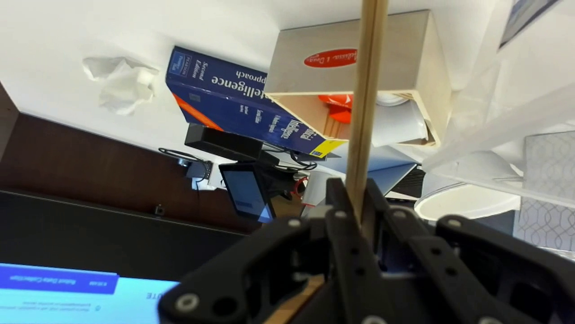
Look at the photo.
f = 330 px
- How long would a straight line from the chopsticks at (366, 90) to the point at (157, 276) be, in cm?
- The distance is about 148.9 centimetres.
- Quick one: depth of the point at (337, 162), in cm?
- Depth: 81.9 centimetres.
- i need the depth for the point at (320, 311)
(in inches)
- Depth: 3.3 inches.
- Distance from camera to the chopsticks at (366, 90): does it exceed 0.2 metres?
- no
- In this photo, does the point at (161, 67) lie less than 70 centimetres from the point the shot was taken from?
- yes
